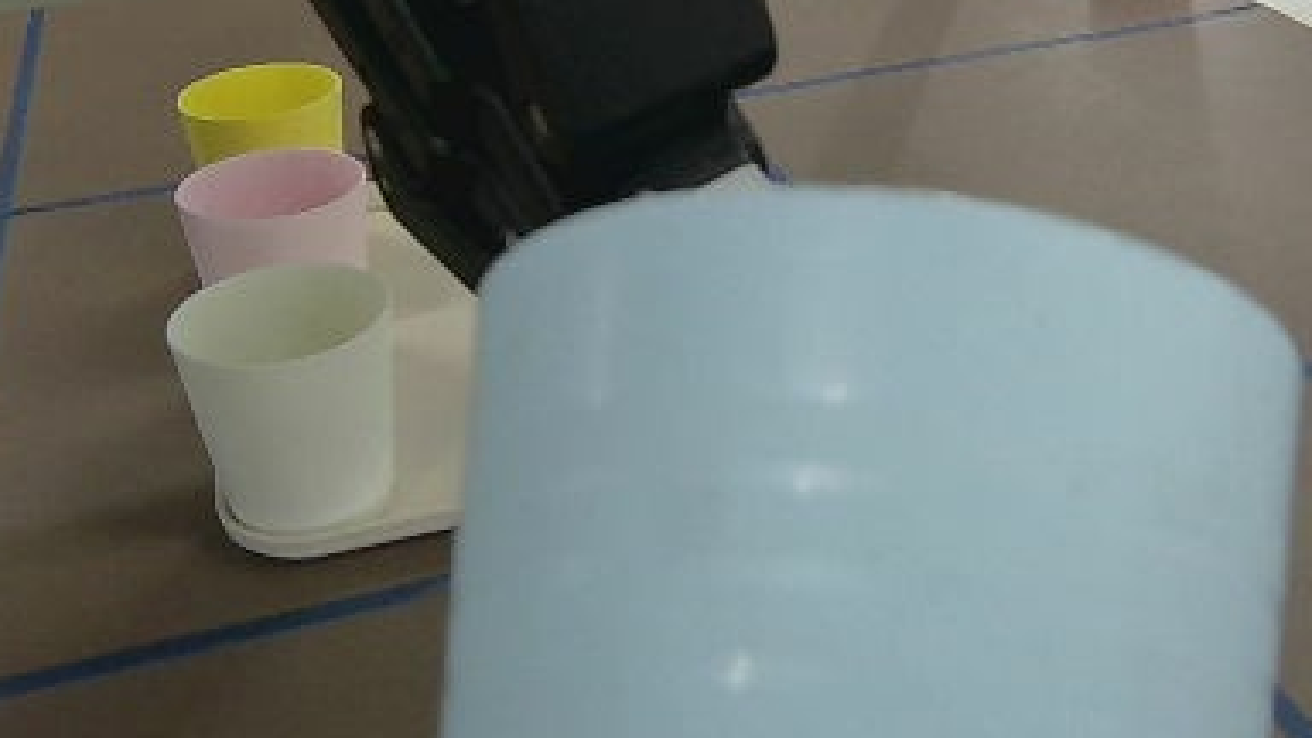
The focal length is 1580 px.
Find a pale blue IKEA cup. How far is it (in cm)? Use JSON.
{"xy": [869, 544], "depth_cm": 12.9}
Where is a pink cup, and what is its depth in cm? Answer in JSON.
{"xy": [254, 210], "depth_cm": 67.9}
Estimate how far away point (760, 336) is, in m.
0.13
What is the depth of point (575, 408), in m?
0.14
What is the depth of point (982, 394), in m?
0.13
